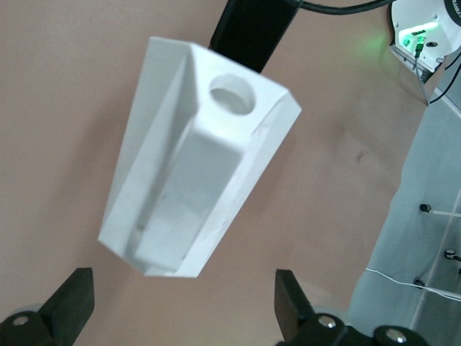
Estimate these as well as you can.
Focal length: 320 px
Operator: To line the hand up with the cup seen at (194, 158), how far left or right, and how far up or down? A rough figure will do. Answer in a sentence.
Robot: The move is 5 mm to the right and 68 mm up.
